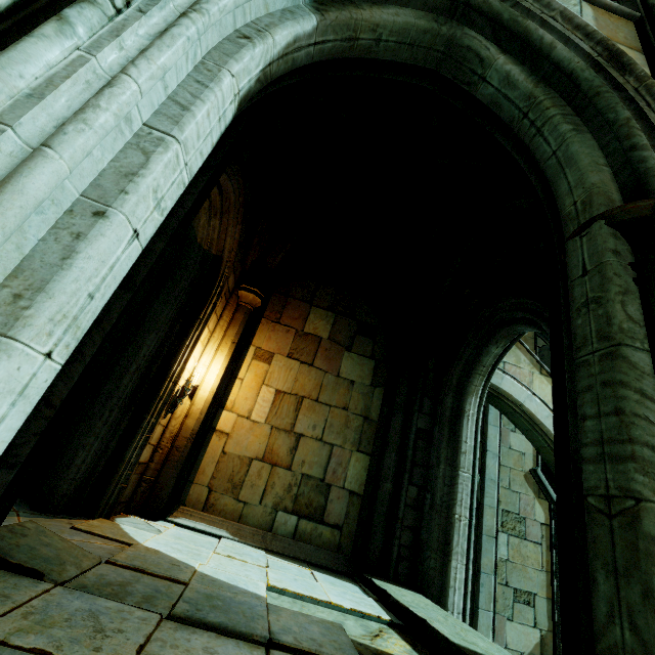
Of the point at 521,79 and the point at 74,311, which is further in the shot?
the point at 521,79

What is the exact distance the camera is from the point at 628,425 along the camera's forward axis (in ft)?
4.83

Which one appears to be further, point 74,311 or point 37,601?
point 37,601

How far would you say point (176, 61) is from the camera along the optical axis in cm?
164

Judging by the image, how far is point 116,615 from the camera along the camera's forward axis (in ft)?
7.24

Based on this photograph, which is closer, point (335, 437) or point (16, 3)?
point (16, 3)

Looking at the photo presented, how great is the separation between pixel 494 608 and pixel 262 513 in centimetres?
805

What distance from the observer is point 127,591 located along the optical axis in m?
2.66

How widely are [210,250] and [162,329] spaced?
1.64 meters

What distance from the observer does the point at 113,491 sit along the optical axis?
15.2 feet

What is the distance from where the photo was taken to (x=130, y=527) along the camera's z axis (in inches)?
175

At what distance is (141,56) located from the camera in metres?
1.47

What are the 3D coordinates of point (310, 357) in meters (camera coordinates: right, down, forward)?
(-0.39, 0.70, 7.55)

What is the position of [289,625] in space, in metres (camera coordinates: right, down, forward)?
(-0.33, 2.54, 2.79)

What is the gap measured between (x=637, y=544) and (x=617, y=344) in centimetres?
89

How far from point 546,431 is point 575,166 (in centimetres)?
670

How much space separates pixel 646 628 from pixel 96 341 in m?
2.83

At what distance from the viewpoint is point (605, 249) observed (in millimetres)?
1931

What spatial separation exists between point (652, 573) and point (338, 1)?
377 centimetres

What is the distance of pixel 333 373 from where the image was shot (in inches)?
296

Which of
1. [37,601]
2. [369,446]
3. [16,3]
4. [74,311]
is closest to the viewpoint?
[74,311]

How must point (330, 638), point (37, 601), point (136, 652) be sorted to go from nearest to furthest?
point (136, 652) → point (37, 601) → point (330, 638)

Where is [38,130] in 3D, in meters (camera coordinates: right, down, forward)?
(-1.09, -0.74, 1.24)
